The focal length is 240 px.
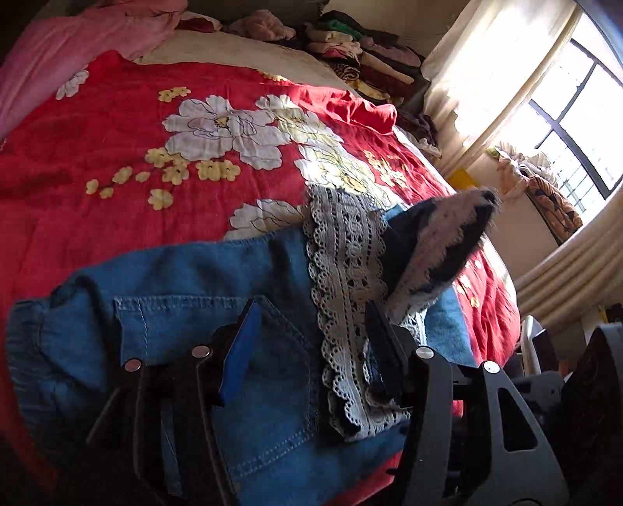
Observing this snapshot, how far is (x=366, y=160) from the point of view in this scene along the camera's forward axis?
0.39m

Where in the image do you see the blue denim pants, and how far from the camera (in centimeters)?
(218, 311), 12.8 centimeters

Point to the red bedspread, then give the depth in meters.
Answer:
(117, 164), 0.164 meters

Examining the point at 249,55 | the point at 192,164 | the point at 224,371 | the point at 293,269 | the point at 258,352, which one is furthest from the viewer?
the point at 249,55

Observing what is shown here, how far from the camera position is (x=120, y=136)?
0.576 feet

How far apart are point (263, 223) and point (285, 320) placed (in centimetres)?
8.9

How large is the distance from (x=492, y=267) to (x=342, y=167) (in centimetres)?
39.7

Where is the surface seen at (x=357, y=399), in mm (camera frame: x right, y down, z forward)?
(29, 96, 129)

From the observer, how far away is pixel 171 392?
0.06 metres

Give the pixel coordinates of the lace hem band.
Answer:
[343,280]

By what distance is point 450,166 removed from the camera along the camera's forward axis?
1.46 meters

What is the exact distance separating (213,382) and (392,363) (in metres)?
0.06

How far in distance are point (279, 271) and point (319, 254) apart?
0.04 meters

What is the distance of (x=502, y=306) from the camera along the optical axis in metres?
0.30

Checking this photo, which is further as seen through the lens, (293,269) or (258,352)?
(293,269)

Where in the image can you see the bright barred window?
(576, 97)

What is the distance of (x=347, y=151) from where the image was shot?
365 millimetres

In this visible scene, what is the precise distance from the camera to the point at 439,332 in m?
0.20

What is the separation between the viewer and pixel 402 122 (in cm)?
142.2

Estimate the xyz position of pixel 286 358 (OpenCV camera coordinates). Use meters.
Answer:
(-0.015, 0.067, 0.136)

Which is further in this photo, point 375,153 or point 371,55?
point 371,55
